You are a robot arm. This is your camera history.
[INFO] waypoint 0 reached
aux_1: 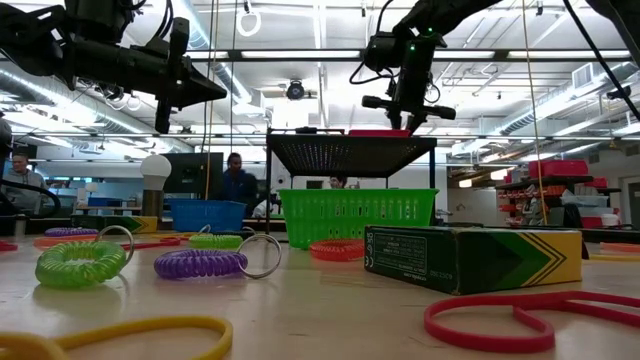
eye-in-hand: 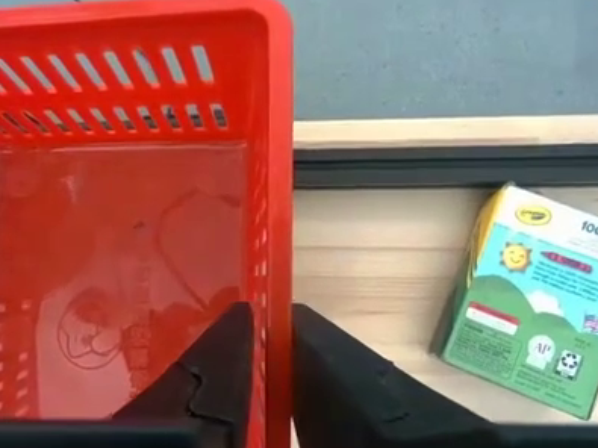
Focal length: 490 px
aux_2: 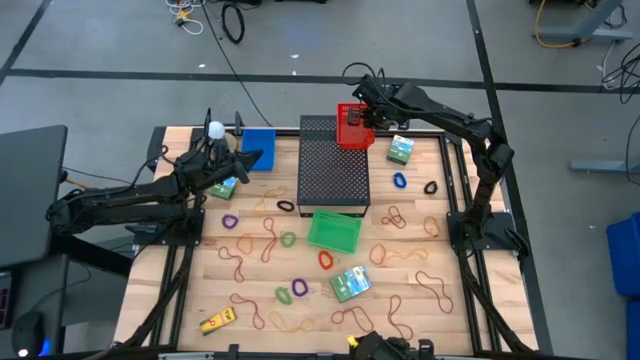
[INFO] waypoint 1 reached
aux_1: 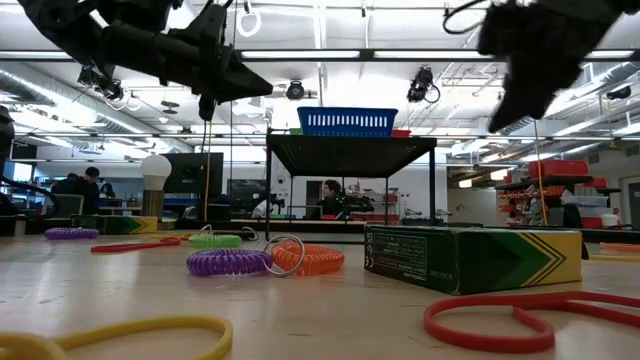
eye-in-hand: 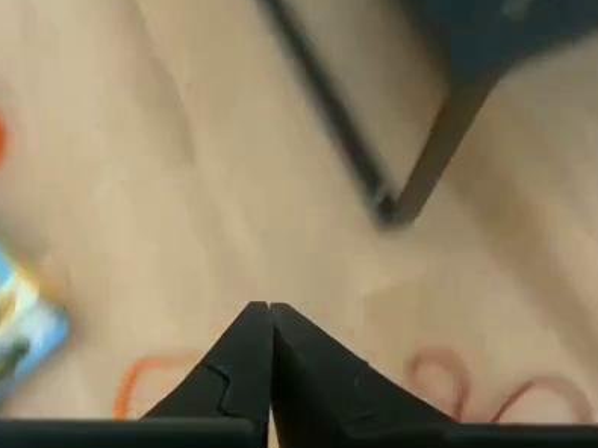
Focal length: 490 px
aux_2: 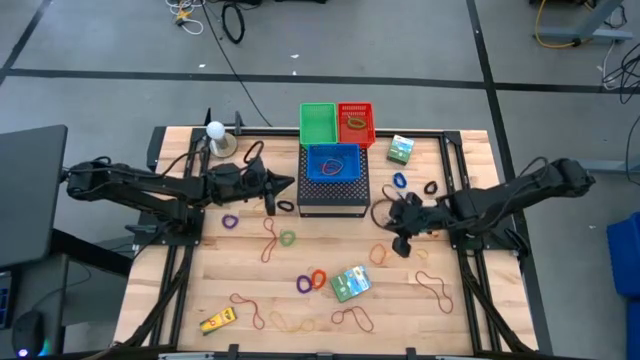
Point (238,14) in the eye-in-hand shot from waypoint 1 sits 29.8 centimeters from the camera.
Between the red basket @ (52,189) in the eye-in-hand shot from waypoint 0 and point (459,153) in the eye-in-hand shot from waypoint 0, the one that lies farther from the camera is point (459,153) in the eye-in-hand shot from waypoint 0.
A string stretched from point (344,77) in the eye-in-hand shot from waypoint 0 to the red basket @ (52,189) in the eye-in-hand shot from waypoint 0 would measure 97.8 centimeters.
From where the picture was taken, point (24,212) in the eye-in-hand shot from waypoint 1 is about 25.5 centimeters away.
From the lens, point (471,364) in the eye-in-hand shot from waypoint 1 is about 23.0 centimeters away.
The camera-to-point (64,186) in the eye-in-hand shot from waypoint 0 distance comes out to 15.6 centimeters.
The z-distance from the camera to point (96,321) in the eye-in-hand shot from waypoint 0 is 15.3 centimeters.
